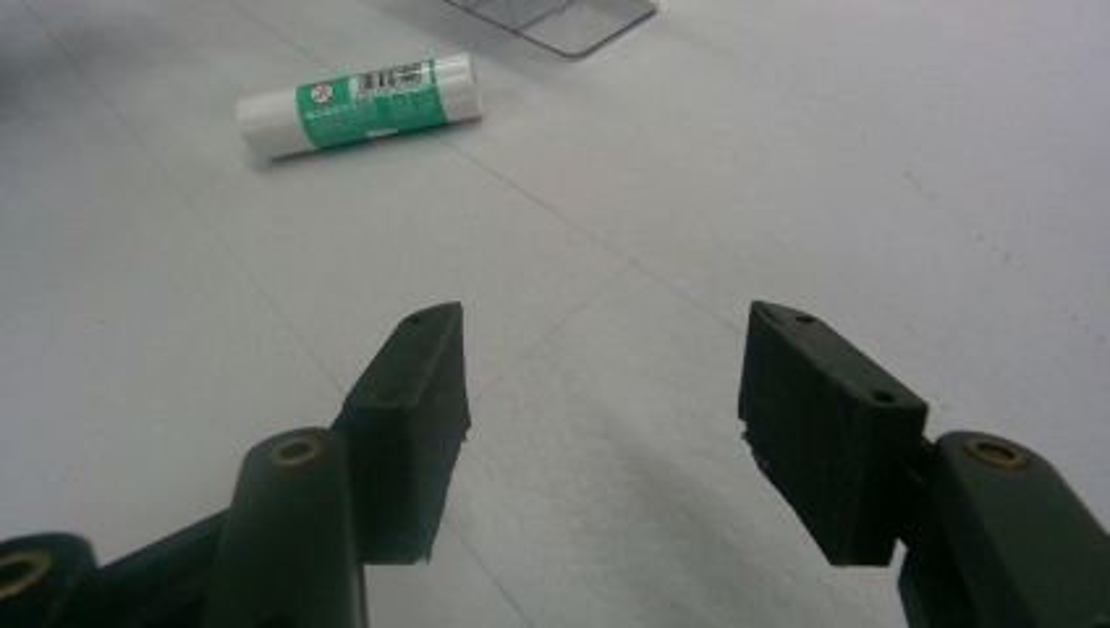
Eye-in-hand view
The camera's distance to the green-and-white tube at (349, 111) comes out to 22.4 centimeters.
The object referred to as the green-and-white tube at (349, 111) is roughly 9.7 centimeters long.
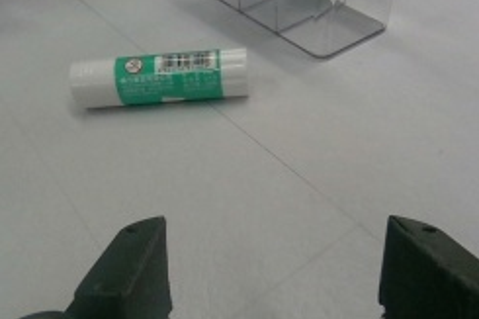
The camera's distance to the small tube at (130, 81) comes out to 22.5 centimeters.
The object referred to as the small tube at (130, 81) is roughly 9.4 centimeters long.
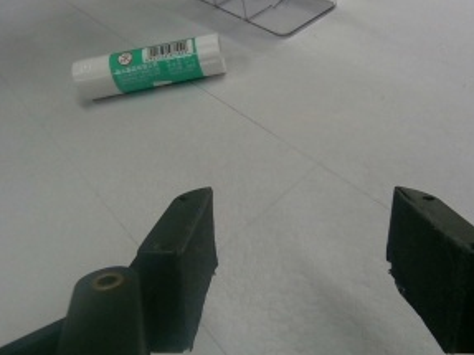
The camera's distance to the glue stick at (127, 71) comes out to 22.6 centimeters.
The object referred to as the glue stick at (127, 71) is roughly 9.4 centimeters long.
